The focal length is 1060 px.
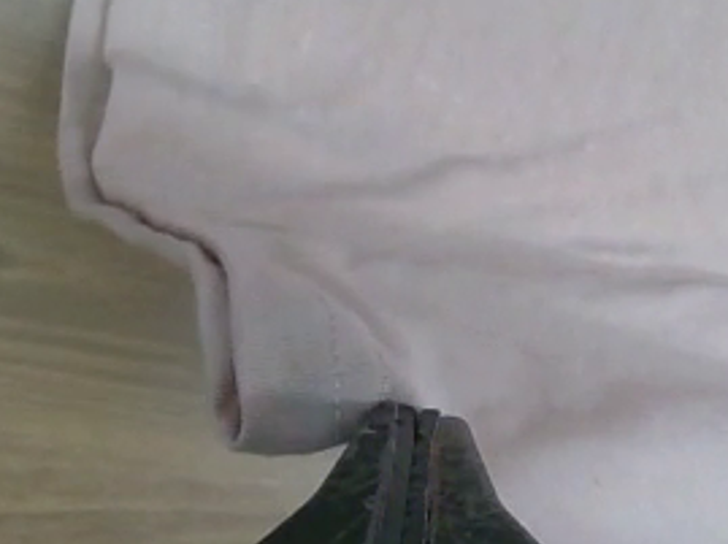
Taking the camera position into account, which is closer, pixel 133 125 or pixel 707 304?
pixel 133 125

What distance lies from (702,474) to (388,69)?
0.508ft

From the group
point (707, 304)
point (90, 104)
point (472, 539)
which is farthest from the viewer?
point (707, 304)

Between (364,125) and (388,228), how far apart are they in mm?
27

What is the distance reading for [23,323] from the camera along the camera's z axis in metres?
0.253

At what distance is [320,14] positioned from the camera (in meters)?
0.256

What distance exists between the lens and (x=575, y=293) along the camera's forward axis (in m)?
0.290

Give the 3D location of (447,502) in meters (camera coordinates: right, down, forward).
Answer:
(0.008, 0.023, 0.104)

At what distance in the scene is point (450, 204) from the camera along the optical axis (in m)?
0.274

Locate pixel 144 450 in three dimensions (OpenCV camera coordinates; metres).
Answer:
(-0.054, 0.045, 0.268)

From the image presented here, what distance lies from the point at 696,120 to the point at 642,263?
0.043 meters

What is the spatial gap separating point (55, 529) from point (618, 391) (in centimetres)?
15.5

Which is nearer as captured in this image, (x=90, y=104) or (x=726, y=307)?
(x=90, y=104)

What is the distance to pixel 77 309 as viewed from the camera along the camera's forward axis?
0.256 metres

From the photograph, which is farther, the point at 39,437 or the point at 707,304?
the point at 707,304

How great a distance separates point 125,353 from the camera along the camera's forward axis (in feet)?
0.857

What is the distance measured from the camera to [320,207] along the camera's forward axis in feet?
0.865

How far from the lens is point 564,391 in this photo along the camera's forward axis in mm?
294

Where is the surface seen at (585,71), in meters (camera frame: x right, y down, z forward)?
(0.059, -0.053, 0.278)

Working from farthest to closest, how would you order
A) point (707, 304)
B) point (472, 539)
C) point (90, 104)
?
1. point (707, 304)
2. point (90, 104)
3. point (472, 539)

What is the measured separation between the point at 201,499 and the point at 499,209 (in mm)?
107

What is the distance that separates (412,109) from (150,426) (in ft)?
0.335

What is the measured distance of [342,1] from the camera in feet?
0.842
